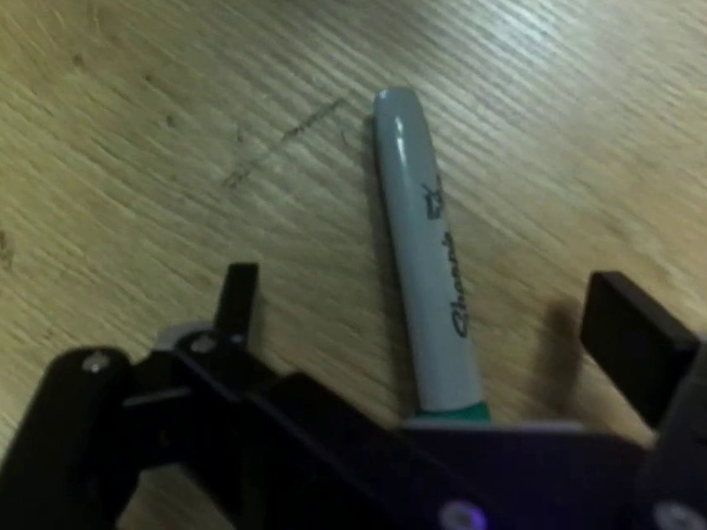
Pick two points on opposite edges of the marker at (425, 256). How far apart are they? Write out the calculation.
Actual span ≈ 1.5 cm
Endpoints: (396, 263), (454, 251)
Apparent span = √((454 - 396)² + (263 - 251)²) = 59 px
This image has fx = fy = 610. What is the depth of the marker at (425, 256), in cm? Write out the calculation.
Depth = focal length × actual span / apparent span = 610 × 1.5 / 59 = 15.5 cm
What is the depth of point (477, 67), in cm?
17.9
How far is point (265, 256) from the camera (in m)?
0.176
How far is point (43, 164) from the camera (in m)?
0.181
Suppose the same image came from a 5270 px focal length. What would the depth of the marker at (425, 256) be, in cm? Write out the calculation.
Depth = focal length × actual span / apparent span = 5270 × 1.5 / 59 = 134.0 cm
